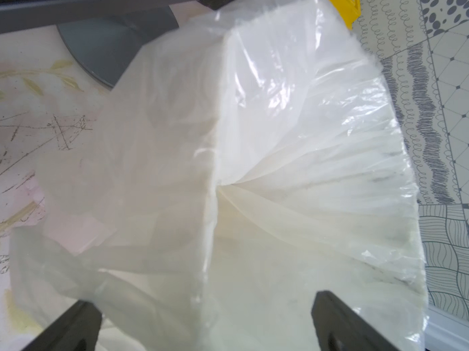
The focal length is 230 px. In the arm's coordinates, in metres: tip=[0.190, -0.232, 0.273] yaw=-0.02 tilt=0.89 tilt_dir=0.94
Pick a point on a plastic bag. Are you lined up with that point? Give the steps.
Plastic bag: pixel (232, 200)
Spot straight below the gripper: (96, 255)
Error right in the image ~ 0.132 m
Error up in the image ~ 0.066 m
Image right, in the arm's axes = (cos(yaw), sin(yaw)) = (cos(-0.02), sin(-0.02)) = (1.000, -0.020)
Image up, in the arm's axes = (-sin(yaw), cos(yaw)) = (0.020, 1.000)
Move = error right * image right + error up * image up = 0.132 * (1.000, -0.020) + 0.066 * (0.020, 1.000) = (0.133, 0.063) m
New position = tip + move = (0.190, -0.232) + (0.133, 0.063) = (0.323, -0.169) m
Length of the move = sqrt(0.133**2 + 0.063**2) = 0.147 m
Lined up (within 0.02 m)? 0.147 >= 0.02, so no
